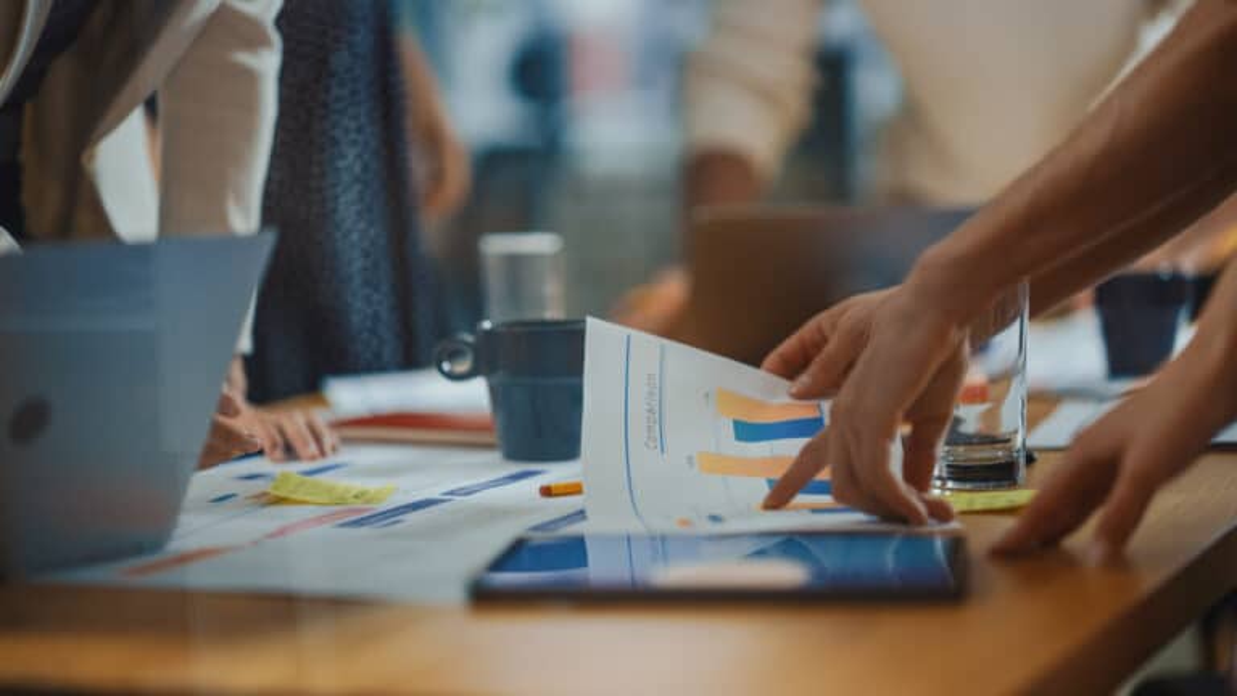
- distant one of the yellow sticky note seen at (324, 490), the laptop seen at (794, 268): the laptop
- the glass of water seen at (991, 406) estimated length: 0.12 m
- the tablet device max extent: 0.23 m
